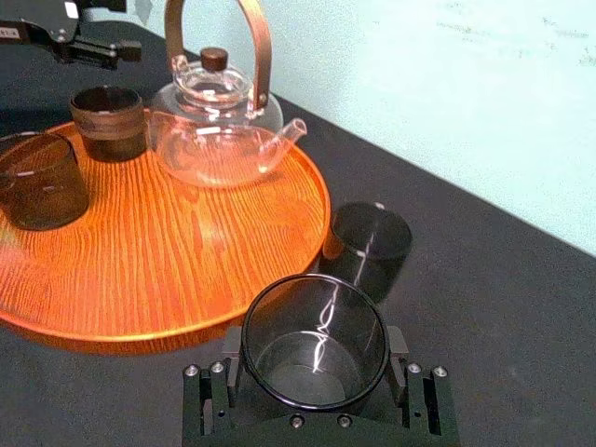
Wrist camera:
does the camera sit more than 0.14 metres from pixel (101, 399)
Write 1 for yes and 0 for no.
1
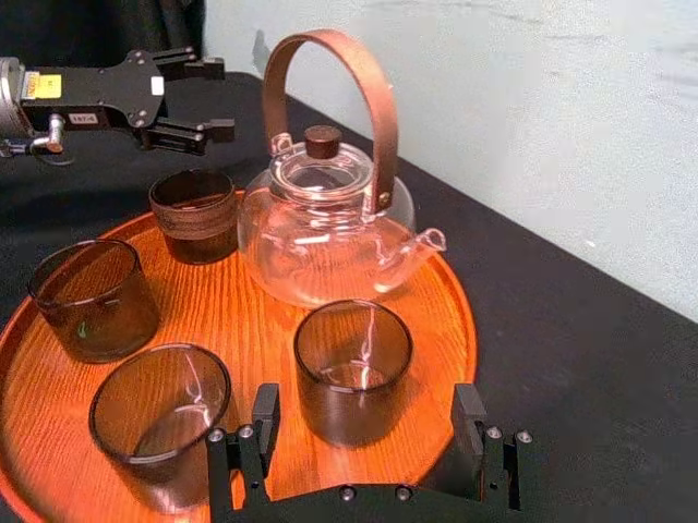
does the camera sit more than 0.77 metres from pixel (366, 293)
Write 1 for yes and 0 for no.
0
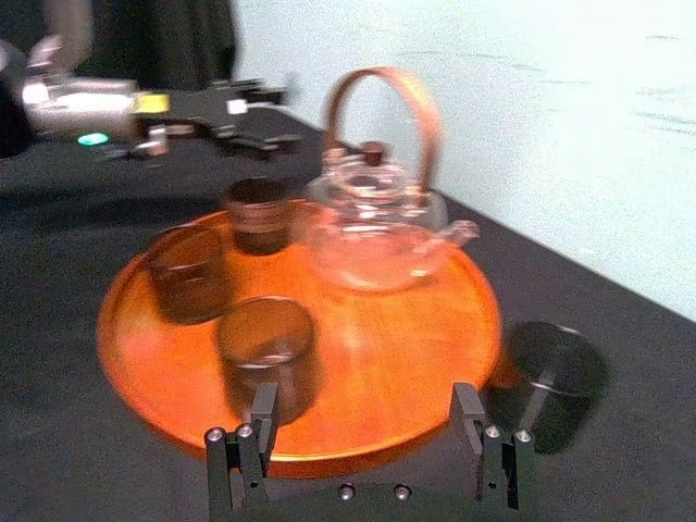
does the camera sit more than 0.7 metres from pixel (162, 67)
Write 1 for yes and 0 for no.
1
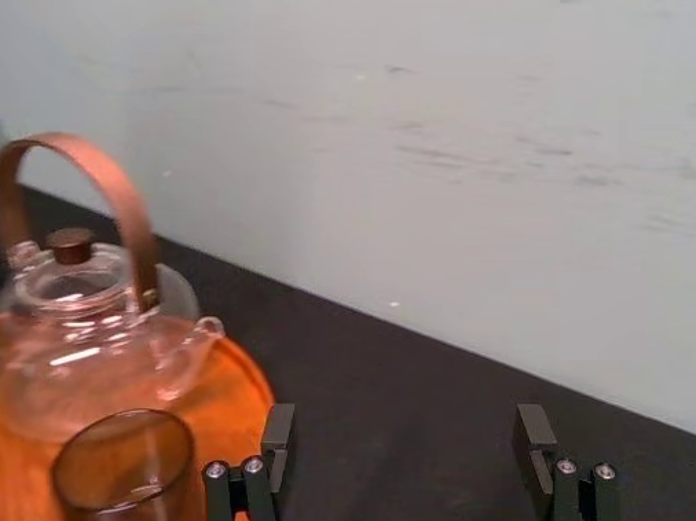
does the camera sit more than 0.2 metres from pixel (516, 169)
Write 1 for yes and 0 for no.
1
